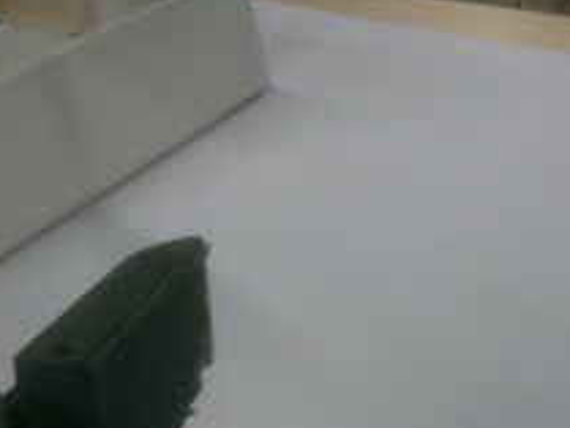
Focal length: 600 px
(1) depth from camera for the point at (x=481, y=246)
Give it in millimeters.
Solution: 284
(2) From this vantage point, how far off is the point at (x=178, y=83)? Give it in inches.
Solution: 16.3
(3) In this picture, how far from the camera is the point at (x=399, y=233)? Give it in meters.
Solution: 0.308
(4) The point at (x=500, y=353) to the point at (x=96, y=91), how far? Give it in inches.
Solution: 11.0
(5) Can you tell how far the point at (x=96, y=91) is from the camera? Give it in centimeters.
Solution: 38.1
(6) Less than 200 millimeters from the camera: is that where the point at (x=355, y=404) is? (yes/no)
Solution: No.
